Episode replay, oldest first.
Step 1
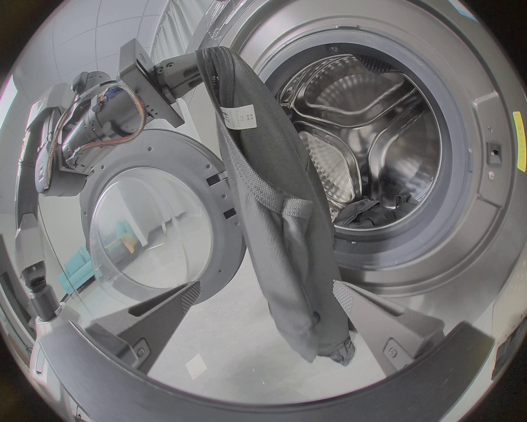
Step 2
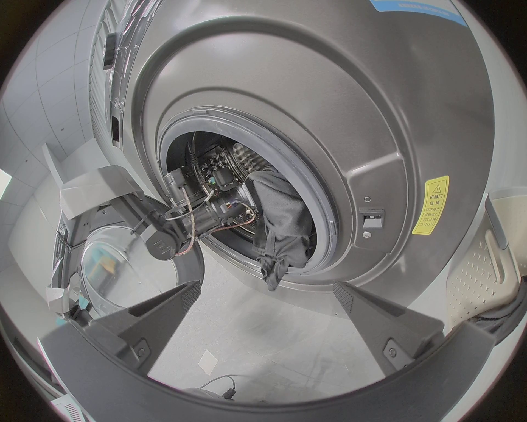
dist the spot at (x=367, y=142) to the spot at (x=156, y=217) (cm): 28.7
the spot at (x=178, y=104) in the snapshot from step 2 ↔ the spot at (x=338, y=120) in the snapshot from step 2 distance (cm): 15.6
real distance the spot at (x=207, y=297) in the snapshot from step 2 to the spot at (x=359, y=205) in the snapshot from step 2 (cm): 83.8
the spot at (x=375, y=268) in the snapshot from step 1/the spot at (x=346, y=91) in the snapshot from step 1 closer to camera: spot at (x=375, y=268) in the snapshot from step 1
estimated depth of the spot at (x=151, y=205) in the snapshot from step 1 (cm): 26.0
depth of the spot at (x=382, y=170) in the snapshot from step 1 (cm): 32.8
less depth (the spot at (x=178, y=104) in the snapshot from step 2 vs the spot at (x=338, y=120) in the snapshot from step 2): spot at (x=338, y=120) in the snapshot from step 2
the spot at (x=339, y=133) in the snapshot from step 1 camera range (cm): 35.1
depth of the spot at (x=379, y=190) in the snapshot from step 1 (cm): 36.2
